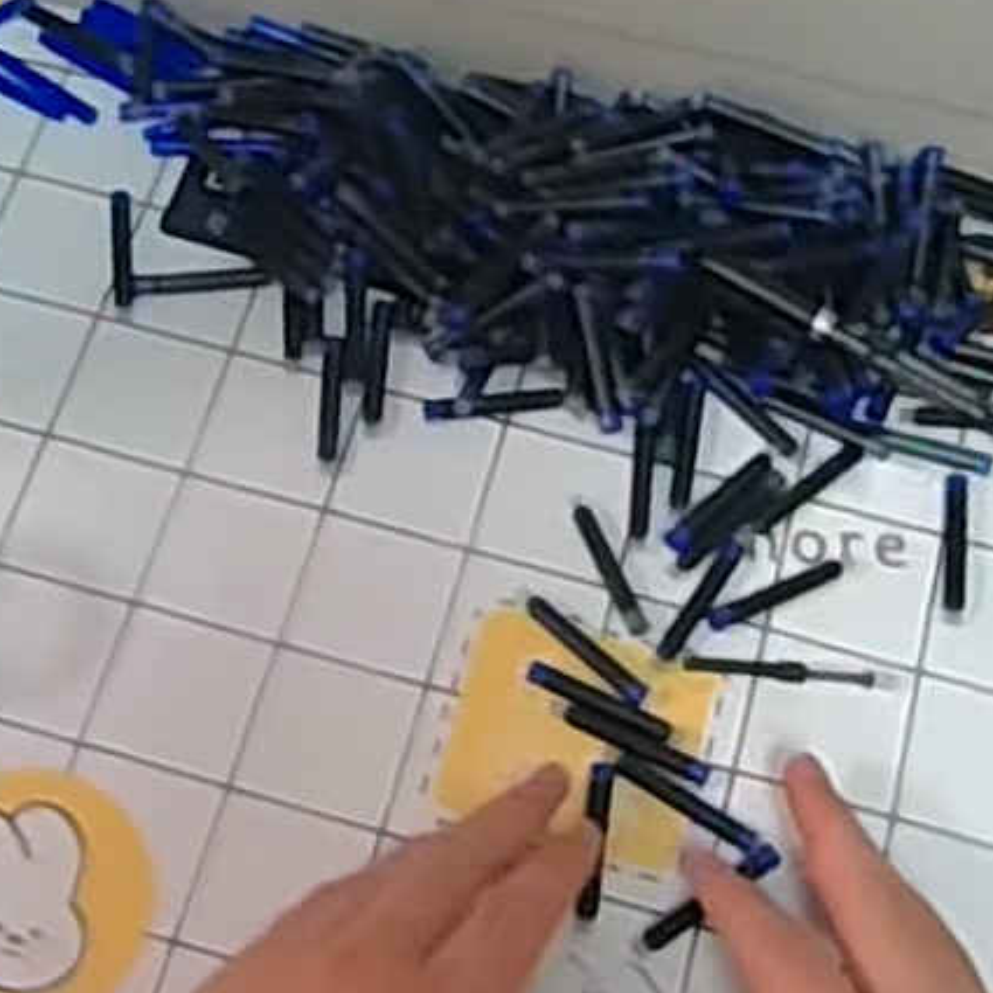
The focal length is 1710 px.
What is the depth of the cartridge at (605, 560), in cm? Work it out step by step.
Opposite edges: (579, 500), (641, 635)
Real span ≈ 4.7 cm
Span in pixels = √((641 - 579)² + (635 - 500)²) = 149 px
Distance from the camera = focal length · real span / span in pixels = 1710 · 4.7 / 149 = 53.9 cm
